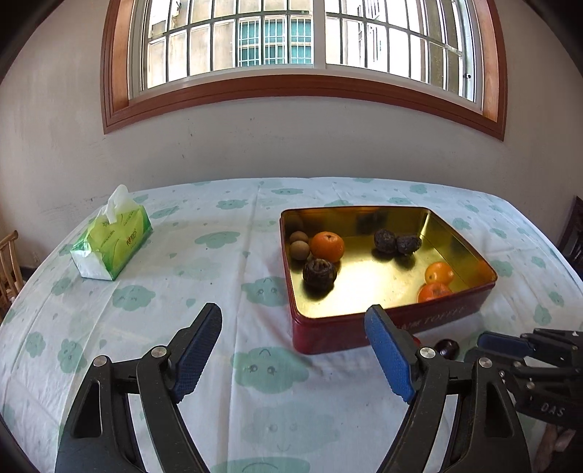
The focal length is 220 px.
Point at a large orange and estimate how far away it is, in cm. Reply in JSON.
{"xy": [327, 245], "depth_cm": 26.6}
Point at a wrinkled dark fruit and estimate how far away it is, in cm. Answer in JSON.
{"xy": [320, 273], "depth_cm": 23.5}
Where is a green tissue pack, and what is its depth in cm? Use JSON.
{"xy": [104, 248], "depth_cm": 23.0}
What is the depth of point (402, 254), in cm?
29.6
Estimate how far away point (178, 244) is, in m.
0.32
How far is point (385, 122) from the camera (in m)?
0.57
